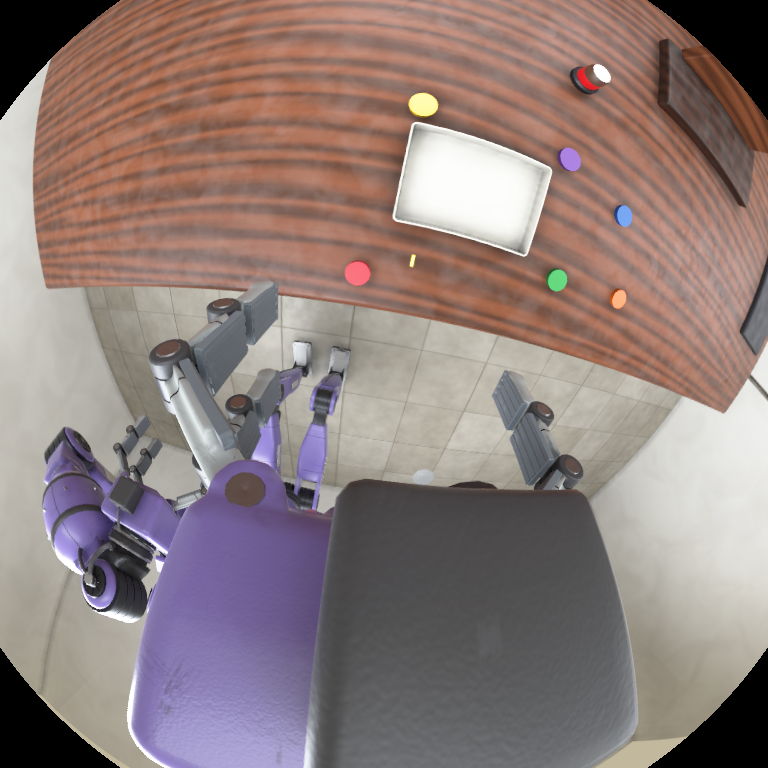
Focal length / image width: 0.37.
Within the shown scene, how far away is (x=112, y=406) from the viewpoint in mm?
1636

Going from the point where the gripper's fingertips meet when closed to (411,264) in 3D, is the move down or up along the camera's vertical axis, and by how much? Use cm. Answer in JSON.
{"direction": "up", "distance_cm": 16.0}

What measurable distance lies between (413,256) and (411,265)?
0.014 metres

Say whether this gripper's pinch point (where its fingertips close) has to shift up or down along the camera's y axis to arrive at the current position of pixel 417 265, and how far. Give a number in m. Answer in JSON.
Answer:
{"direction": "up", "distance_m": 0.186}

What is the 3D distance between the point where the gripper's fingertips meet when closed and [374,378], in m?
1.361

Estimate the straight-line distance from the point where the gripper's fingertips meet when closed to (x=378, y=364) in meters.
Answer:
1.306

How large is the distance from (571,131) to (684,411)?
104.78 inches

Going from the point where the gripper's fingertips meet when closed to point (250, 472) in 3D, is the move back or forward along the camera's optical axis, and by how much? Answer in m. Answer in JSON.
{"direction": "back", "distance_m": 0.108}

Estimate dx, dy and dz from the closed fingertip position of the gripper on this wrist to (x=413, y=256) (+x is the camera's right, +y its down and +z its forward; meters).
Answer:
(0.037, -0.169, 0.215)

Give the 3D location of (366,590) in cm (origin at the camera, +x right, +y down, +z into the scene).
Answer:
(-0.1, 1.5, 1.7)

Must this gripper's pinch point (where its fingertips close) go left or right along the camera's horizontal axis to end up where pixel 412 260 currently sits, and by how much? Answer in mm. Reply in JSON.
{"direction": "right", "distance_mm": 36}

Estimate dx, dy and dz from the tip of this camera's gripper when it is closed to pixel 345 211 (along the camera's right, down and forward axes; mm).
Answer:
(-66, -262, 230)

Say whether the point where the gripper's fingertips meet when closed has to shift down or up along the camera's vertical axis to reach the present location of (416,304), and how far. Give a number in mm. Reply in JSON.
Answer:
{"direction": "up", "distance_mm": 129}

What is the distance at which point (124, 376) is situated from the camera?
1.611m

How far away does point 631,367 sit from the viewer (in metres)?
0.523

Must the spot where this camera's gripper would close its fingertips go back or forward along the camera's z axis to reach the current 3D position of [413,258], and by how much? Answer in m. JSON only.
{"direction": "forward", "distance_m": 0.217}

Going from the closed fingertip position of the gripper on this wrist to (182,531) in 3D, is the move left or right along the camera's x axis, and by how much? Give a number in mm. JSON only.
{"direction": "left", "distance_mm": 38}

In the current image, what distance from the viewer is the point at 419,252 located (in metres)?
0.422

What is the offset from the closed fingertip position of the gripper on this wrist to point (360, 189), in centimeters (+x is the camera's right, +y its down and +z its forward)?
(-4.1, -28.9, 20.7)
